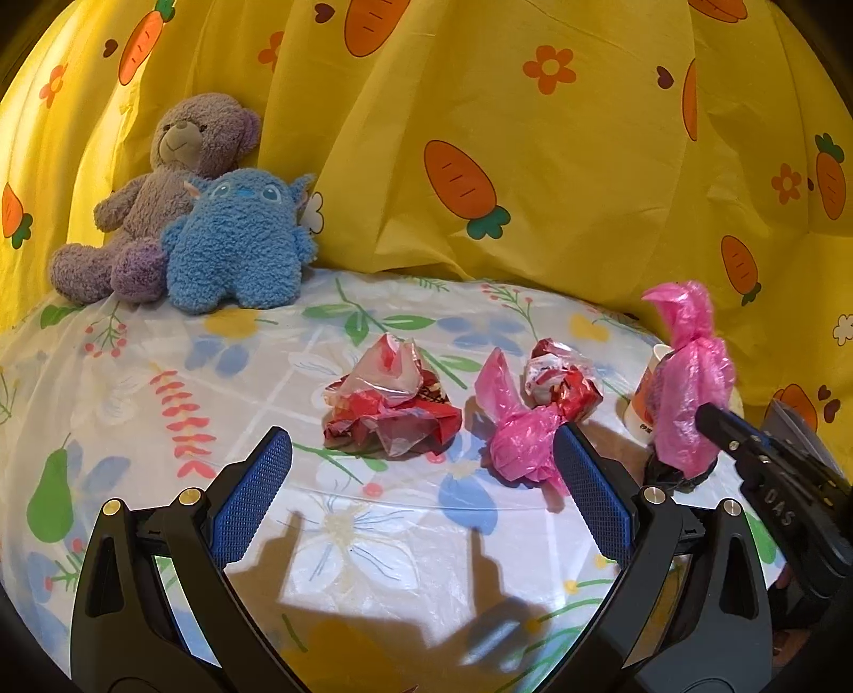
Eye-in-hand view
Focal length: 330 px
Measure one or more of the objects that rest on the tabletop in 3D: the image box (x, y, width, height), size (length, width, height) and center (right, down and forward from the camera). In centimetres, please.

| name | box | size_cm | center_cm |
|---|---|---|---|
| crumpled red plastic wrapper | [324, 334, 138, 123] | [7.1, 6.0, 6.5] | [-1.9, 4.2, 19.7] |

